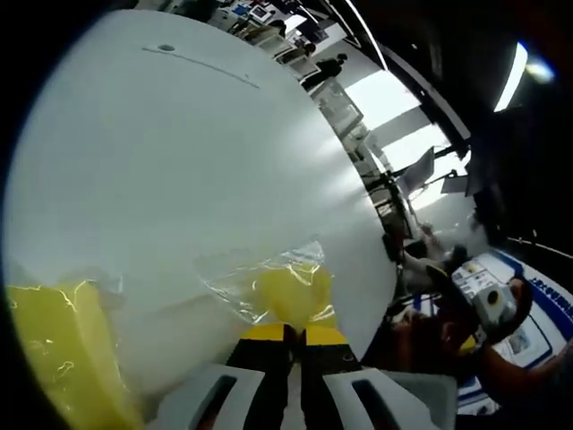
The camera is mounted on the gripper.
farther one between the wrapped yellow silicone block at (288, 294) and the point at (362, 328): the point at (362, 328)
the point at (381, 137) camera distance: 355.9 centimeters
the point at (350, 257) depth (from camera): 32.4 centimeters
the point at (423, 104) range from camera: 275.6 centimeters
